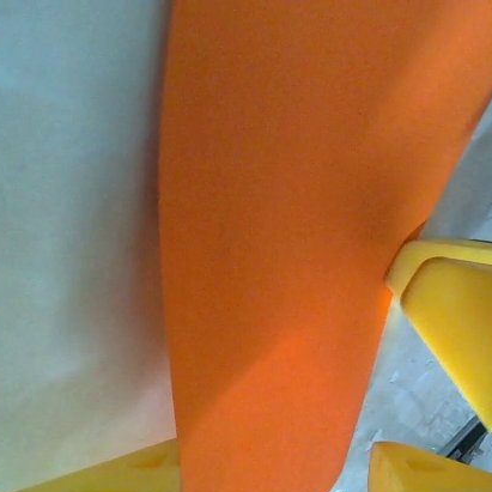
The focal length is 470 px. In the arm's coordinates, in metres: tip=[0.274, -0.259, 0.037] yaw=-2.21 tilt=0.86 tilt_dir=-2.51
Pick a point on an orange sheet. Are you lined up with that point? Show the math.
Orange sheet: at (321, 119)
Where the gripper would land if lowered straight down: (218, 405)
Error right in the picture ≈ 0.030 m
Error up in the picture ≈ 0.056 m
Picture right, in the arm's axes = (cos(yaw), sin(yaw)) = (cos(-2.21), sin(-2.21)) = (-0.597, -0.803)
Picture up, in the arm's axes = (-sin(yaw), cos(yaw)) = (0.803, -0.597)
Move = error right × picture right + error up × picture up = 0.030 × (-0.597, -0.803) + 0.056 × (0.803, -0.597) = (0.027, -0.058) m
Target = tip + move = (0.274, -0.259) + (0.027, -0.058) = (0.301, -0.317) m
Distance to move = √(0.027² + (-0.058)²) = 0.064 m
Lined up (within 0.02 m)? 0.064 ≥ 0.02, so no
